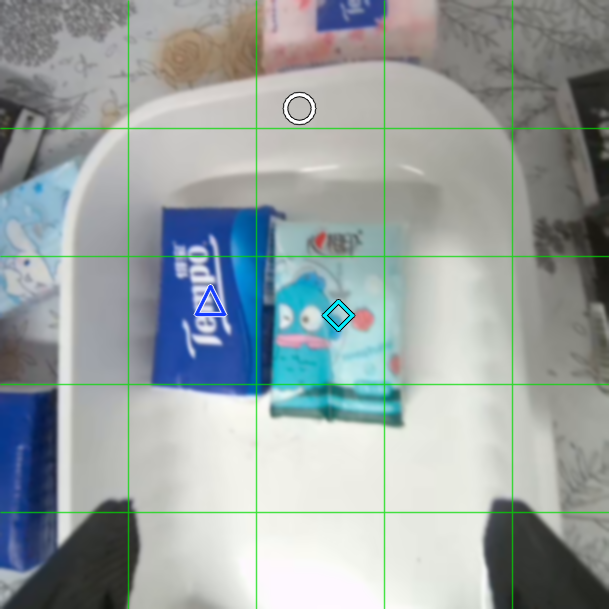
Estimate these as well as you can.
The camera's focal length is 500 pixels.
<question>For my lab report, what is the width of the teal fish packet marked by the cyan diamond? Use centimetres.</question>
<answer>4.8 centimetres</answer>
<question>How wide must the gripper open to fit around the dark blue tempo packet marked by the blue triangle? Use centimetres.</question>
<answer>4.7 centimetres</answer>
